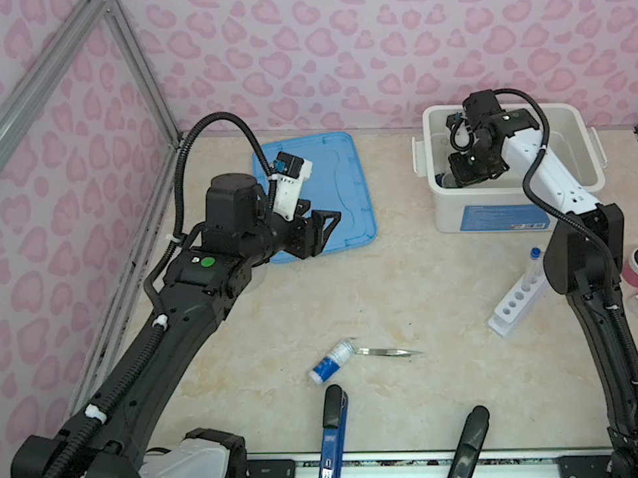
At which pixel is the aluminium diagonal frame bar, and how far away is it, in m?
(92, 5), 0.895 m
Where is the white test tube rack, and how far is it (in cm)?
(506, 314), 87.7 cm
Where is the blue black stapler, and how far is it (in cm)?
(335, 397), 78.5 cm
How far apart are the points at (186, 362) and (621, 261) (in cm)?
57.8
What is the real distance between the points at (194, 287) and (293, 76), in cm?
69.1
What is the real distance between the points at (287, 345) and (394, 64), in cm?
63.3
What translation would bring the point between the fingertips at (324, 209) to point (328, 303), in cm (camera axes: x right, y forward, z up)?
-0.8, 14.0, -18.9
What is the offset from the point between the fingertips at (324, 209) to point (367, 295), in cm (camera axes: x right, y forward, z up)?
6.6, 15.5, -17.7
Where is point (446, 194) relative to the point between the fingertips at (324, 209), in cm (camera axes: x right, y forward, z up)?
21.3, 12.0, 2.1
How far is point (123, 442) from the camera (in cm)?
41.0
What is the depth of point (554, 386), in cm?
84.7
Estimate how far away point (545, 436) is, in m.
0.80
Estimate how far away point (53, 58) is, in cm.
79.5
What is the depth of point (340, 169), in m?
1.15
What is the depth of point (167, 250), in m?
0.62
